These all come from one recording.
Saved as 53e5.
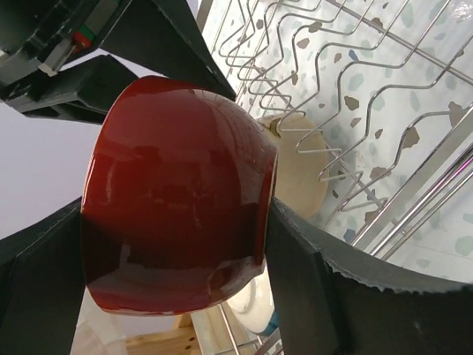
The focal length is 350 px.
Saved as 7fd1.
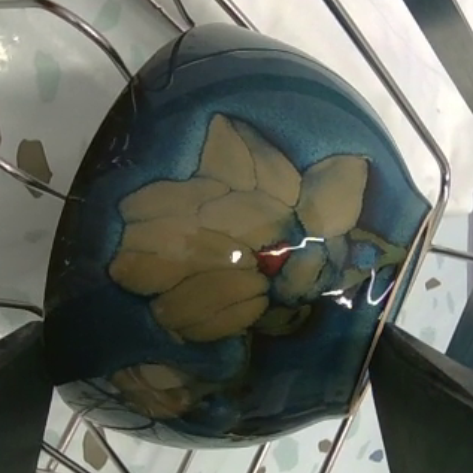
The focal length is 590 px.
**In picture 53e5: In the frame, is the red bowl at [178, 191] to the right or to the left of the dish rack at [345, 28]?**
left

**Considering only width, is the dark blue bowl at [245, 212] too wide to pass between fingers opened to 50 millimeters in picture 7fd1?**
yes

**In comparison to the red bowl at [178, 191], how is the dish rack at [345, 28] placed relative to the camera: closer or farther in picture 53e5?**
farther

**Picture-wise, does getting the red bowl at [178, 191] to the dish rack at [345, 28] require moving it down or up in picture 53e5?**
up

